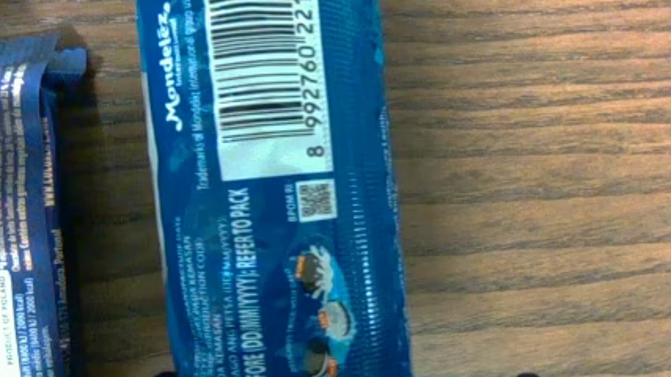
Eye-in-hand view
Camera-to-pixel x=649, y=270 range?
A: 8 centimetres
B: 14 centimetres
B
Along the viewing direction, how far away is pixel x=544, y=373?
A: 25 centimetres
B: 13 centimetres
B
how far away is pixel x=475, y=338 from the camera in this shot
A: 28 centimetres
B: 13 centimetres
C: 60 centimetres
B
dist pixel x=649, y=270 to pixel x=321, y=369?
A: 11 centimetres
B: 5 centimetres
A
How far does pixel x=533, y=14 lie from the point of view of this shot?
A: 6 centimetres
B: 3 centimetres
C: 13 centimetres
C
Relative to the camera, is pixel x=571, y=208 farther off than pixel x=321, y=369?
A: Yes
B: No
A
